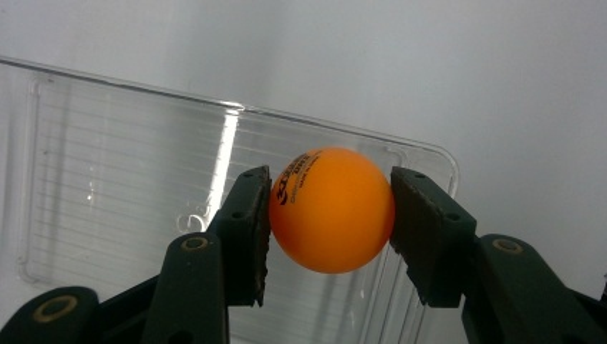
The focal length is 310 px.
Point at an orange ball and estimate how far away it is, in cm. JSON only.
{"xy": [331, 201], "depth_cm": 7.6}
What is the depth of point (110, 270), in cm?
22.5
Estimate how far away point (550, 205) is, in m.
0.18
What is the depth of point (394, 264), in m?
0.20
